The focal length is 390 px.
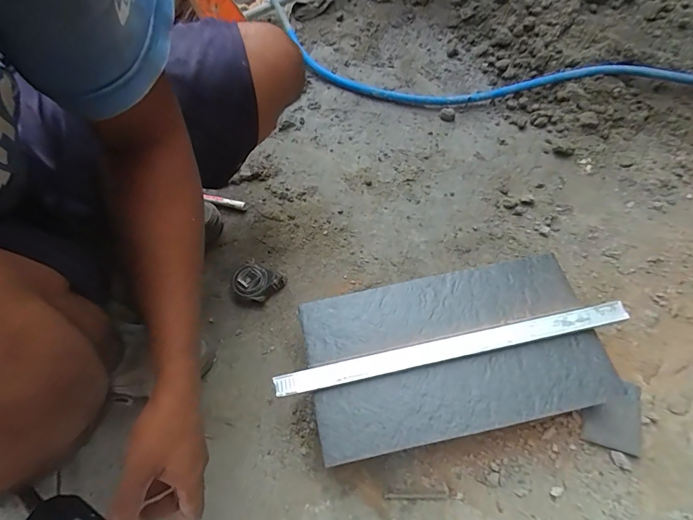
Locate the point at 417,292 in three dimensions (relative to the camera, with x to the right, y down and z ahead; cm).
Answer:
(10.5, 4.8, 58.0)

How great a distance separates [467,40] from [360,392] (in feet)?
3.068

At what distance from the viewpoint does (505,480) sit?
534mm

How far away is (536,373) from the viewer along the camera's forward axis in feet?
1.726

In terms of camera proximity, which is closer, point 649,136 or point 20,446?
point 20,446

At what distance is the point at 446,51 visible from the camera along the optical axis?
0.996m

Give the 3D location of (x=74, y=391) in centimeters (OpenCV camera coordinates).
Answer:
(-14.5, 7.0, 20.5)

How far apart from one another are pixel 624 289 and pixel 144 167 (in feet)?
2.453

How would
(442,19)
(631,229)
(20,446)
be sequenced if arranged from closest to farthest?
1. (20,446)
2. (631,229)
3. (442,19)

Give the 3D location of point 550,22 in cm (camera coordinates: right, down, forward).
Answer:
(48.3, -56.4, 93.7)

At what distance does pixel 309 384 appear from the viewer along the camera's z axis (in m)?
0.507

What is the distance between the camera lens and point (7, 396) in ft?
0.575

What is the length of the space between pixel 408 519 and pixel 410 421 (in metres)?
0.143

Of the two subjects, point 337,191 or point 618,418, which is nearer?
point 618,418

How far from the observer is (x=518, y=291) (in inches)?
22.98

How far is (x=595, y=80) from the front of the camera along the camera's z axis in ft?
2.796

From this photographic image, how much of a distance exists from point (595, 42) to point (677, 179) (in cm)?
35.5

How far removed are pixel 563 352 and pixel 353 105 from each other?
65.2cm

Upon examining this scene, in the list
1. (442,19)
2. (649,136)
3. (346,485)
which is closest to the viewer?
(346,485)

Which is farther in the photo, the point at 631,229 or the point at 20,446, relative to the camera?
the point at 631,229

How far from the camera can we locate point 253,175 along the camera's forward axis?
0.809 m

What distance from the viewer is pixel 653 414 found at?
56.7cm

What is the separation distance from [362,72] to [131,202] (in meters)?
0.746
